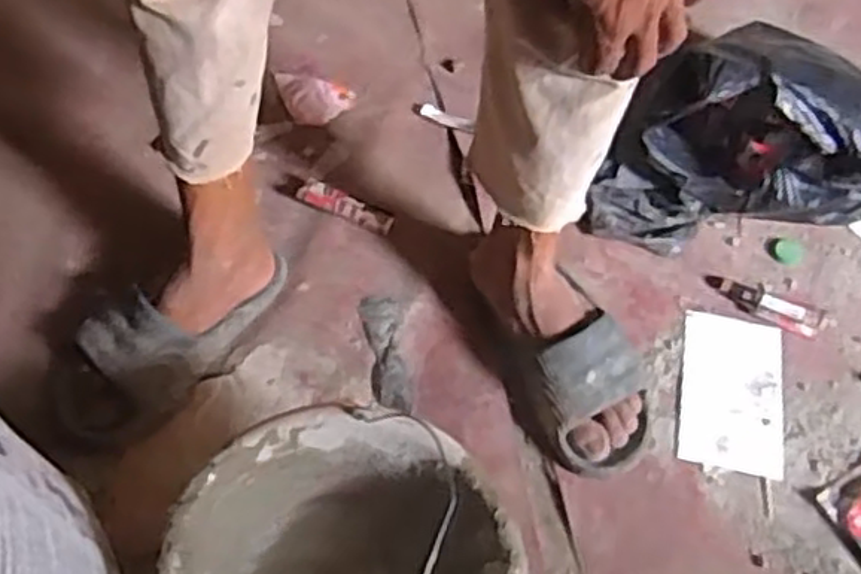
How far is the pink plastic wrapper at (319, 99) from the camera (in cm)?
114.4
